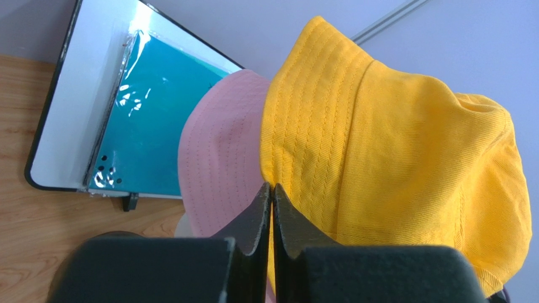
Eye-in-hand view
- Turn this picture through a full turn: is the yellow hat at pixel (390, 156) then on the left or right of it?
a) left
b) right
- b) right
- In the camera's view, which way would the yellow hat at pixel (390, 156) need to slide to line up with the pink hat at pixel (221, 180): right or left?
a) right
b) left
- b) left
